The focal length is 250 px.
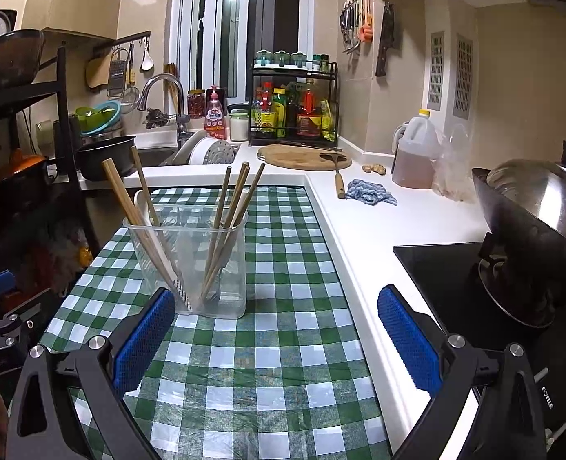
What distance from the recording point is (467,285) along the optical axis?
318 millimetres

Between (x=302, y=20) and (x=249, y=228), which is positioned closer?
(x=249, y=228)

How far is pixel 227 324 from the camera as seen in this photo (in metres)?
0.332

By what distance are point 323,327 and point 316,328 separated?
0.010 metres

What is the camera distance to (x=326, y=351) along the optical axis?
0.301m

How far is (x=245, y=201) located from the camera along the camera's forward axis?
0.853ft

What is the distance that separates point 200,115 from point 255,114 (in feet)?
1.059

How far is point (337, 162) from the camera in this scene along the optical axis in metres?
0.819

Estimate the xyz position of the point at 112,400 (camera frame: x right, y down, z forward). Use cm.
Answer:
(-4.5, 4.6, 4.3)

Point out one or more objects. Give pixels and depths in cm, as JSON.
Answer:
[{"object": "oil jug", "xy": [414, 154], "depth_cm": 65.6}, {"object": "holder", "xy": [190, 264], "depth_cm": 29.6}, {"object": "cutting board", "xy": [300, 156], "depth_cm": 86.1}, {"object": "blue rag", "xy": [371, 194], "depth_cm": 58.3}, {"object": "cloth", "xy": [267, 382], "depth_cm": 25.8}]

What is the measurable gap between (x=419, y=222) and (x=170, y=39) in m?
1.451

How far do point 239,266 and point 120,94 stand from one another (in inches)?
53.28

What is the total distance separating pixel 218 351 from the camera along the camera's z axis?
0.957 feet

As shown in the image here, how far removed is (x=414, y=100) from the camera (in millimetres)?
729

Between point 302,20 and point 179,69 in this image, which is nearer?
point 302,20

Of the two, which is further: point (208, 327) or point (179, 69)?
point (179, 69)

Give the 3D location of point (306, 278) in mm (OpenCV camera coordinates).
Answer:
(41, 84, 425)

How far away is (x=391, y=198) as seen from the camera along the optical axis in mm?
608
